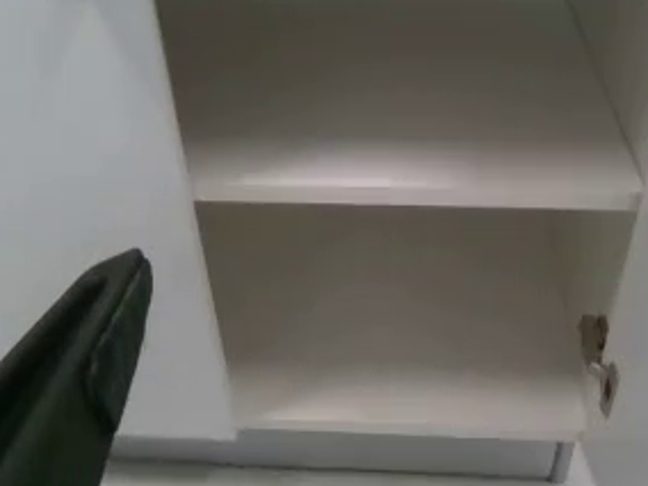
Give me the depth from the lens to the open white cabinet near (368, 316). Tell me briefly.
Approximately 86.6 centimeters.
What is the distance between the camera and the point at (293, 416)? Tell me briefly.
I'd say 77.9 centimeters.
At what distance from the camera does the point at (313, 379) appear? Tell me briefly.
Close to 81.2 centimeters.
